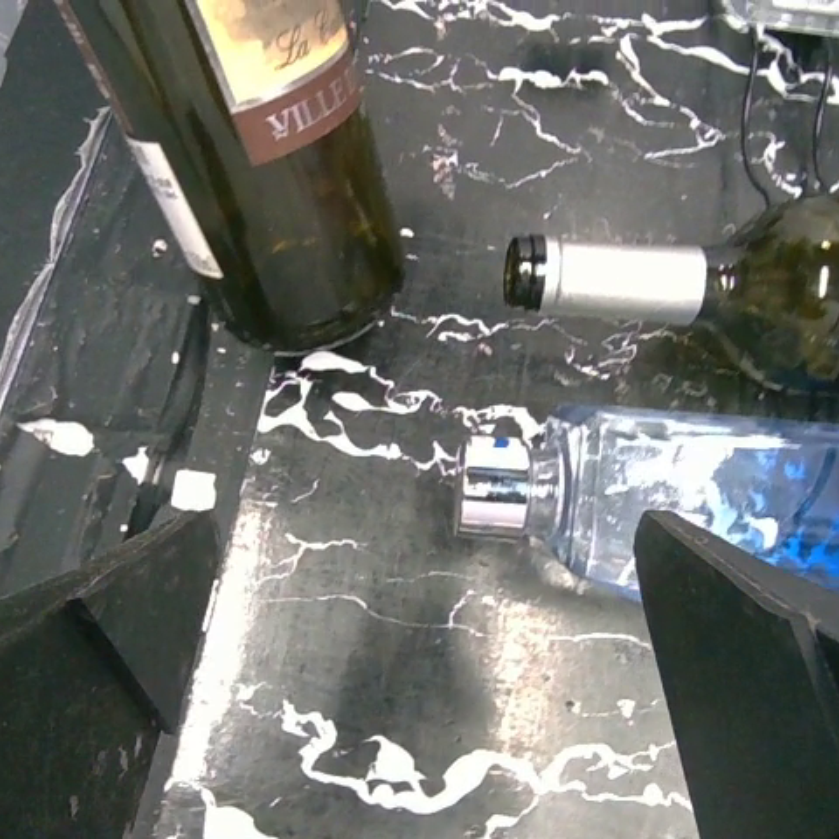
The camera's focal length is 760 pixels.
**Question:** To start with the leftmost of the two items in the image, which should the arm pick up, the cap at (492, 455) or the blue bottle at (806, 490)?
**Answer:** the cap

**Question:** Seen from the camera, does reaching the cap at (492, 455) from its left put the hand between the blue bottle at (806, 490) and the cap at (492, 455)?
**Answer:** no

